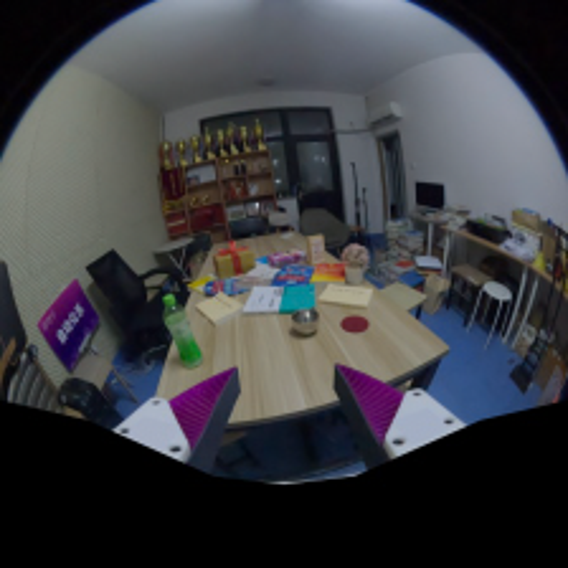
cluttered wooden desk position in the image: column 292, row 356
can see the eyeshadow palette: N.
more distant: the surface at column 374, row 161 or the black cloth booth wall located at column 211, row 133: No black cloth booth wall in this image.
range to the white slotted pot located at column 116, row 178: No white slotted pot visible.
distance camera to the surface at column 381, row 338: 59 cm.
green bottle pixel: column 183, row 330
